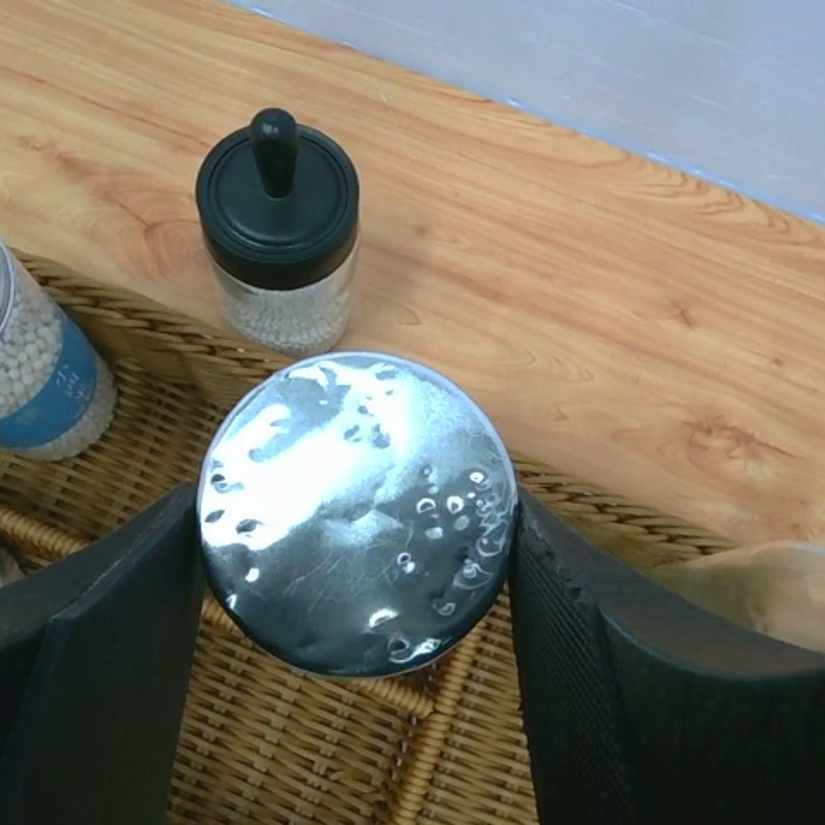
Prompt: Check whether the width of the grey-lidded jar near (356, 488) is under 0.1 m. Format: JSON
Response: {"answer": true}

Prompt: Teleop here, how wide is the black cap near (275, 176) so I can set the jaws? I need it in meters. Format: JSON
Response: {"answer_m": 0.065}

